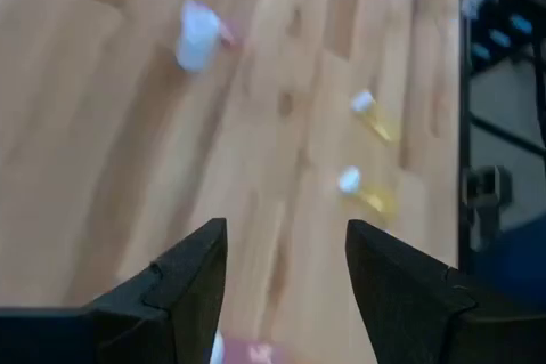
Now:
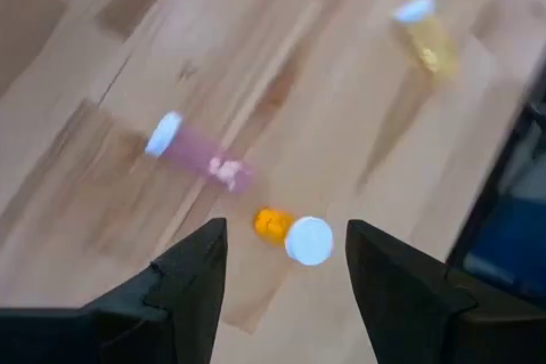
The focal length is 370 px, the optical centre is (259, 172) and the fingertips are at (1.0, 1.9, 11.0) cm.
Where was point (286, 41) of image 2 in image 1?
[271, 245]
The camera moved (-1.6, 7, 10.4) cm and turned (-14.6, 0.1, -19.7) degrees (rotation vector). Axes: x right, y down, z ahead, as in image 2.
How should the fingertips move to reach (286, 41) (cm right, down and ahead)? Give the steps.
In image 1: (271, 245)
Lens distortion: small
Corrected for the turn = (271, 245) rotated by (14.6, -0.1, 19.7) degrees = (261, 151)
Parallax in y = 151 − 41 = 110 px
Pixels from centre = 151 − 172 = -21 px
Depth = (focal length × move down − pixels from centre × move ahead) / parallax = (370 × 7 − (-21) × 10.4) / 110 = (2590 − (-218.4)) / 110 = 2808.4 / 110 = 25.5 cm
Right of the camera = (x − centre x) × depth / focal length = (286 − 259) × 25.5 / 370 = 1.9 cm
Down from the camera = (y − centre y) × depth / focal length = (41 − 172) × 25.5 / 370 = -9.0 cm
Offset = (right, down, depth) − fingertips = (1.9, -9.0, 25.5) − (1.0, 1.9, 11.0) = (0.9, -10.9, 14.5) cm
Would closing now pinch that exact spot? no
